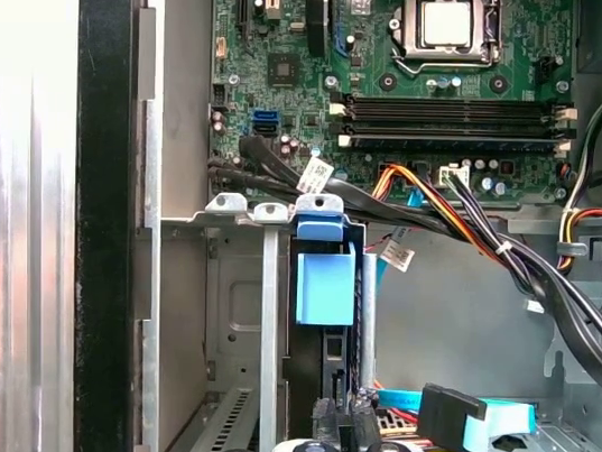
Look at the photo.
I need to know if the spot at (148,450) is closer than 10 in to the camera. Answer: Yes
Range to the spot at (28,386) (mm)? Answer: 328 mm
